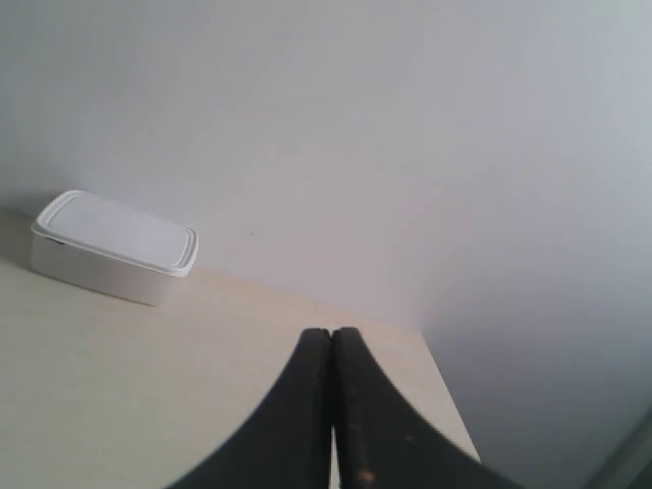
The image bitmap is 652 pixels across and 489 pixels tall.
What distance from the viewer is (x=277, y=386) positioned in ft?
0.293

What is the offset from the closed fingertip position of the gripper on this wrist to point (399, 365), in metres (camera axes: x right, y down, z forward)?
(0.113, 0.178, 0.642)

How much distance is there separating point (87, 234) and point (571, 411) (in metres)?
0.923

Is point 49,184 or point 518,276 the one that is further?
point 518,276

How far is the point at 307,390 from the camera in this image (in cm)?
8.7

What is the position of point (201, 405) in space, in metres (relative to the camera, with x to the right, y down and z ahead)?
(-0.131, 0.192, 0.535)

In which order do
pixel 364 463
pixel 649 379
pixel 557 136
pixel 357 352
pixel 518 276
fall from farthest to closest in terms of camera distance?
pixel 649 379 → pixel 518 276 → pixel 557 136 → pixel 357 352 → pixel 364 463

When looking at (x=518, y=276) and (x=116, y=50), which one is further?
(x=518, y=276)

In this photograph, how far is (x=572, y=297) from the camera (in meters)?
0.857

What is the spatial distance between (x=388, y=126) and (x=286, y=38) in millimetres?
178

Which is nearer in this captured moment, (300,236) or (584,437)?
(300,236)

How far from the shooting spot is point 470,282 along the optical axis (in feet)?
2.705

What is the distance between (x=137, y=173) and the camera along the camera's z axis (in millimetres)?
693

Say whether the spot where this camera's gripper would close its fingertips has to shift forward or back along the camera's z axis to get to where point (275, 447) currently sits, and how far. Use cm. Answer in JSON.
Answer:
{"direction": "back", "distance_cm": 5.0}

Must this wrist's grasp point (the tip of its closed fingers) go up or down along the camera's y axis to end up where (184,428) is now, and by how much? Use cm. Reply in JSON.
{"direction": "down", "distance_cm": 16.8}

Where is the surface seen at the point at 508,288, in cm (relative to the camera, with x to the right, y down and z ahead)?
(30.6, 10.6, 83.7)

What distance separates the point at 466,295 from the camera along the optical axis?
2.747 ft

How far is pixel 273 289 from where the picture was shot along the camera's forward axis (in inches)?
31.39

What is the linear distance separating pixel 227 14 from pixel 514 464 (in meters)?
1.004

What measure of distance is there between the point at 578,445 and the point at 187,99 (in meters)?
1.005

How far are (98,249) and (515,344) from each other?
70.0cm

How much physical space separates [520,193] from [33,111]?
679mm

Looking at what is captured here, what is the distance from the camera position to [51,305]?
57.6cm

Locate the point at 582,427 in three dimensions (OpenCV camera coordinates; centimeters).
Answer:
(51.5, 40.4, 101.2)

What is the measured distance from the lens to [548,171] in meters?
0.743

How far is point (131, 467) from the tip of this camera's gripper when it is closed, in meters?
0.407

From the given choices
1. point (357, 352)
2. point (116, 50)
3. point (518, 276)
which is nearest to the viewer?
point (357, 352)
